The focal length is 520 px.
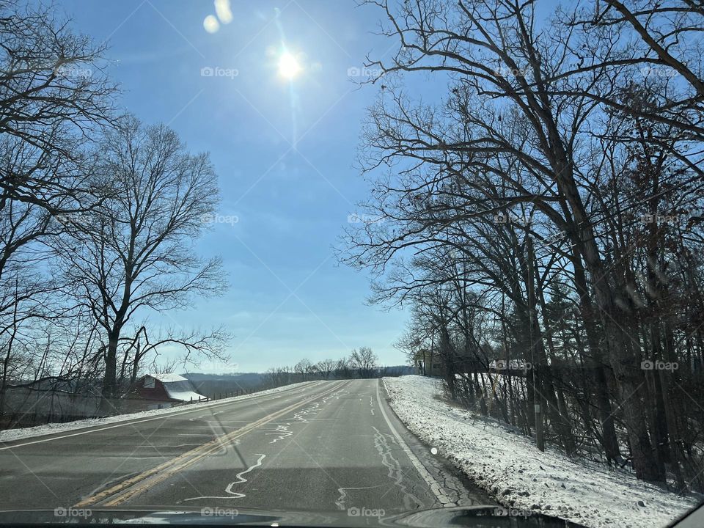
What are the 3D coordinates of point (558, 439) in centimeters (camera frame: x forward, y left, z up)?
(1917, -763, -649)

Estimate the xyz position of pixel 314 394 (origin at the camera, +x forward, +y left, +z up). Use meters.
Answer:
(42.25, 3.08, -10.61)

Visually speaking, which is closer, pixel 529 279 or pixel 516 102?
pixel 516 102

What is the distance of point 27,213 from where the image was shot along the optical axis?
2047 cm

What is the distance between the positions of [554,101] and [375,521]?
12.7 m

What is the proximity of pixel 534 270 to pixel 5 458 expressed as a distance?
1774 cm

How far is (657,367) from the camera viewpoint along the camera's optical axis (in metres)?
13.4

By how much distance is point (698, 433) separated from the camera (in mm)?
13688

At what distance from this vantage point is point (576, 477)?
28.9 ft

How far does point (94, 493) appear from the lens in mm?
6512

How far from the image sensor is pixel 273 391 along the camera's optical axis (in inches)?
1949

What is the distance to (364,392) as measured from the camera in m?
43.3

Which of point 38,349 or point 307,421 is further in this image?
point 38,349

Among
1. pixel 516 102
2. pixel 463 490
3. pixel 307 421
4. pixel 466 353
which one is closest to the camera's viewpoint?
pixel 463 490

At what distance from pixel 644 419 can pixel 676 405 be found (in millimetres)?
2959

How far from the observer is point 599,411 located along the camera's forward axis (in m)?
16.7

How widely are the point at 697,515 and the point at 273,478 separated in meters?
5.72

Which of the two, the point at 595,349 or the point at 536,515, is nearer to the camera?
the point at 536,515

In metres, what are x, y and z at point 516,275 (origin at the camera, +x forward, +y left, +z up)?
(21.19, -6.73, -0.46)

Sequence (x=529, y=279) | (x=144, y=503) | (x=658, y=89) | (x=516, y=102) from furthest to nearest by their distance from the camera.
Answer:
1. (x=529, y=279)
2. (x=516, y=102)
3. (x=658, y=89)
4. (x=144, y=503)

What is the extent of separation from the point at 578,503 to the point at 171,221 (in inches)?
1109

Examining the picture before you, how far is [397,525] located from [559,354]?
16578 millimetres

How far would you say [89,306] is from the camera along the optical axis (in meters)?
26.3
